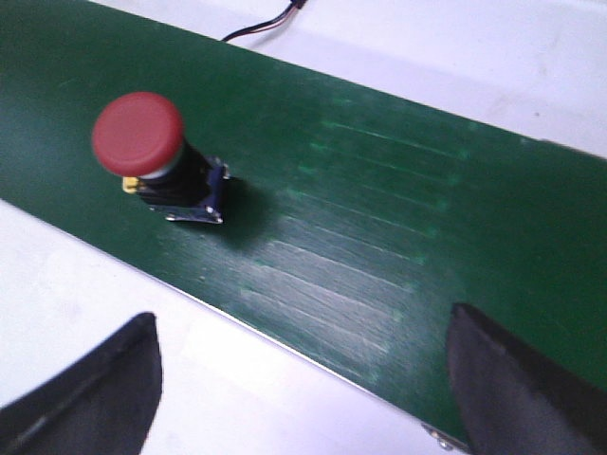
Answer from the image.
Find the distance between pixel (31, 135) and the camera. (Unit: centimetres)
29.6cm.
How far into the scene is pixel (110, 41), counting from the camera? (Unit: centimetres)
31.0cm.
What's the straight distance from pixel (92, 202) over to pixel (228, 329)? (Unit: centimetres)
11.5cm.
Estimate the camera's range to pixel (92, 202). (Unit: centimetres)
27.2cm.
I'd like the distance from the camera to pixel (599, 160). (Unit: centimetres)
22.8cm.
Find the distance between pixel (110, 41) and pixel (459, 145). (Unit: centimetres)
23.2cm.
